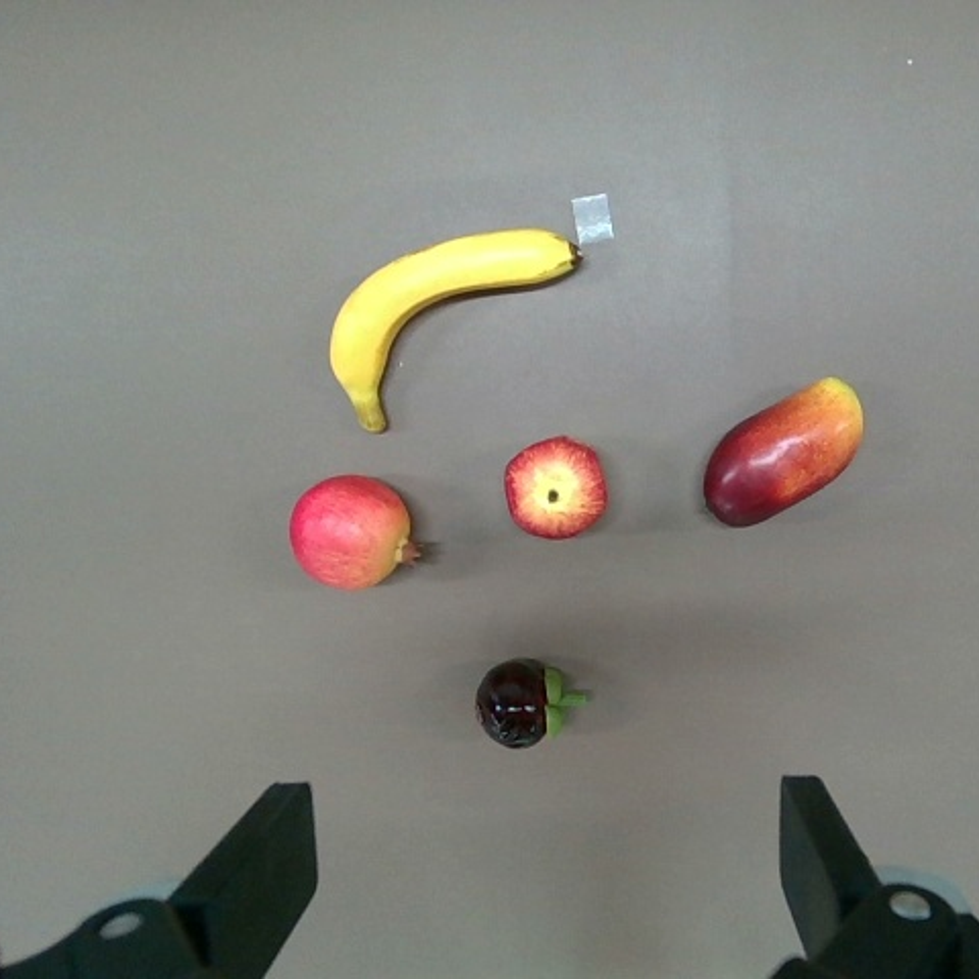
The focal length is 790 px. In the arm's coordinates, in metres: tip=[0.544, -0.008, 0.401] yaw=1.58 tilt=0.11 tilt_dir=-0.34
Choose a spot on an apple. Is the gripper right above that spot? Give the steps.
Apple: pixel (557, 494)
Where the gripper would land: (606, 488)
Gap right in the image: about -0.030 m
Gap up in the image: about -0.001 m
Image right, in the arm's axes = (cos(yaw), sin(yaw)) = (cos(1.58), sin(1.58)) = (-0.009, 1.000)
Image up, in the arm's axes = (-sin(yaw), cos(yaw)) = (-1.000, -0.009)
Move = gap right * image right + gap up * image up = -0.030 * (-0.009, 1.000) + (-0.001) * (-1.000, -0.009) = (0.001, -0.030) m
New position = tip + move = (0.544, -0.008) + (0.001, -0.030) = (0.545, -0.038) m
Length of the move = sqrt(0.001^2 + (-0.030)^2) = 0.030 m
Lined up (within 0.02 m)? 0.030 >= 0.02, so no
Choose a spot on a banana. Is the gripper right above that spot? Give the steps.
Banana: pixel (521, 255)
Where the gripper would land: (606, 488)
Gap right in the image: about -0.053 m
Gap up in the image: about 0.149 m
Image right, in the arm's axes = (cos(yaw), sin(yaw)) = (cos(1.58), sin(1.58)) = (-0.009, 1.000)
Image up, in the arm's axes = (-sin(yaw), cos(yaw)) = (-1.000, -0.009)
Move = gap right * image right + gap up * image up = -0.053 * (-0.009, 1.000) + 0.149 * (-1.000, -0.009) = (-0.149, -0.054) m
New position = tip + move = (0.544, -0.008) + (-0.149, -0.054) = (0.395, -0.062) m
Length of the move = sqrt((-0.149)^2 + (-0.054)^2) = 0.158 m
Lined up (within 0.02 m)? 0.158 >= 0.02, so no
